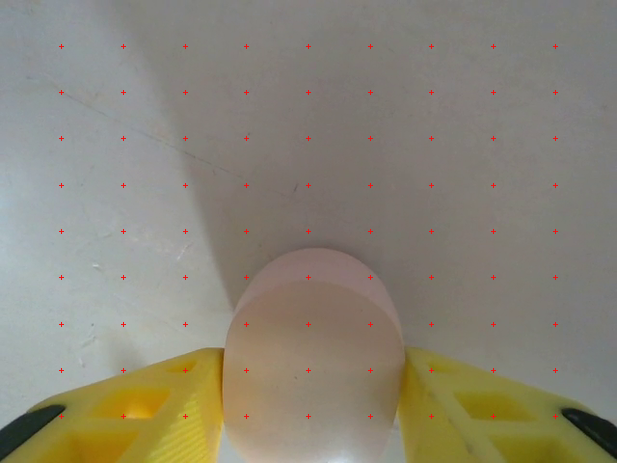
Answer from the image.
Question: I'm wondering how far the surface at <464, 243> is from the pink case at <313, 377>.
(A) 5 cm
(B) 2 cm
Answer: A

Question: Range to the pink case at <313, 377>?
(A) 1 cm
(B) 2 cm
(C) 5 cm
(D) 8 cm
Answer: D

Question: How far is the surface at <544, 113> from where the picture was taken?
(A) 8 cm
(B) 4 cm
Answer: A

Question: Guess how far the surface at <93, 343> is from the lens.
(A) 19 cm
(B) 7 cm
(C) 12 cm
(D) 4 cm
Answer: C

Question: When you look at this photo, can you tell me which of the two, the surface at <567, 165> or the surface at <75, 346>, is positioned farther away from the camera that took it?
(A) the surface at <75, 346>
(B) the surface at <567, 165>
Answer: A

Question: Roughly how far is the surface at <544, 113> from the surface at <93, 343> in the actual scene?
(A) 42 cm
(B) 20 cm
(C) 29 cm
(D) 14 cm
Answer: D

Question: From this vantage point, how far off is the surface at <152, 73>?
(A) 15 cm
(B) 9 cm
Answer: B

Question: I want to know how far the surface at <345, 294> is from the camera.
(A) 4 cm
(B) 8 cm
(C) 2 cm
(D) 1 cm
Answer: B

